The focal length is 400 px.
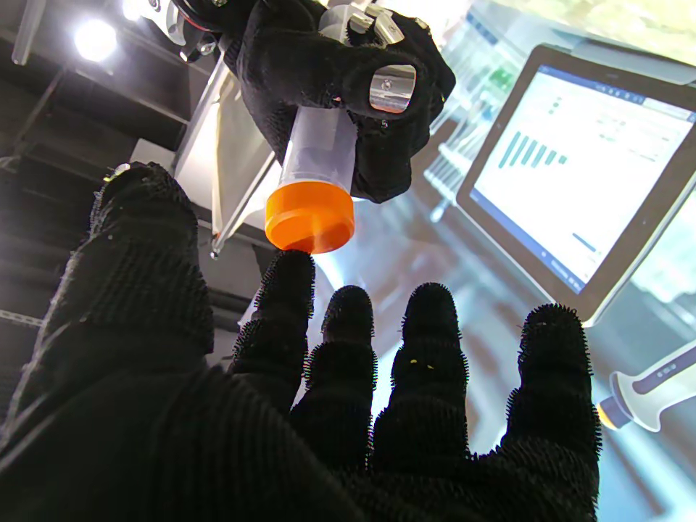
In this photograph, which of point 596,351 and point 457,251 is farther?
point 457,251

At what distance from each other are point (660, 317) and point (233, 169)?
1419 mm

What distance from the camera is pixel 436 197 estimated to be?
37.04 inches

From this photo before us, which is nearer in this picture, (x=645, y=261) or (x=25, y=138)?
(x=645, y=261)

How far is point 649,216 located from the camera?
614 millimetres

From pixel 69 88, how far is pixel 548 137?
4386mm

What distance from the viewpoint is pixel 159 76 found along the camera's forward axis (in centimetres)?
403.5

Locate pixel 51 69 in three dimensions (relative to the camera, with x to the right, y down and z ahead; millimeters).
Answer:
(-2876, -1860, 3605)

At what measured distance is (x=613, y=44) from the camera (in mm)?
744

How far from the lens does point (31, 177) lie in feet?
9.329

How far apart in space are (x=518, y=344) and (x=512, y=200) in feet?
0.913

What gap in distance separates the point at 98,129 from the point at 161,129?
0.575 m

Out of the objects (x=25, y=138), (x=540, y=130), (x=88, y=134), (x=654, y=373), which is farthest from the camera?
(x=88, y=134)

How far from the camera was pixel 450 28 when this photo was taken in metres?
1.062

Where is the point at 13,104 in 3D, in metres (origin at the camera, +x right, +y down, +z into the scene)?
(-3.011, -1.411, 3.313)

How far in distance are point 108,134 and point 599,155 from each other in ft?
13.727

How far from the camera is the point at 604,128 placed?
27.90 inches

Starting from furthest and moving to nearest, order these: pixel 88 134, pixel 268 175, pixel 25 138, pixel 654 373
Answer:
pixel 88 134, pixel 25 138, pixel 268 175, pixel 654 373

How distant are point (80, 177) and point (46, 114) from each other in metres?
1.095

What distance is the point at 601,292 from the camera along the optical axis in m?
0.628

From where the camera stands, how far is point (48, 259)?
8.065 ft

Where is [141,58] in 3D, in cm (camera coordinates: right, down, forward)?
(-221.6, -216.6, 405.8)

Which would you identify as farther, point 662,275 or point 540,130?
point 540,130
